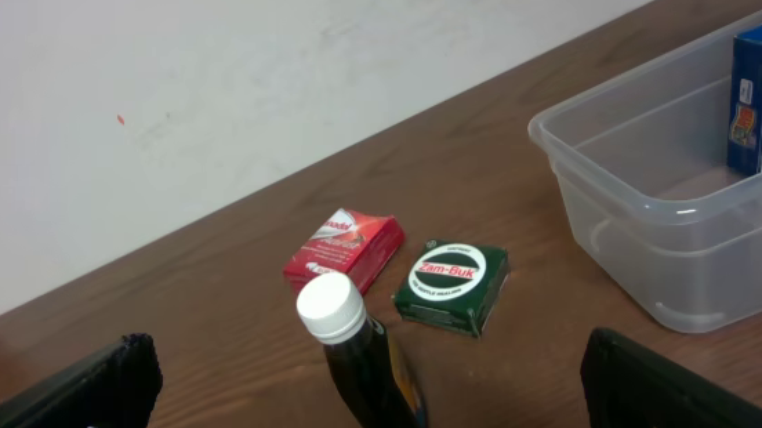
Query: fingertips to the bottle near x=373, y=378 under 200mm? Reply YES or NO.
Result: YES
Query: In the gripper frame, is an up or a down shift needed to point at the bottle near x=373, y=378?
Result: down
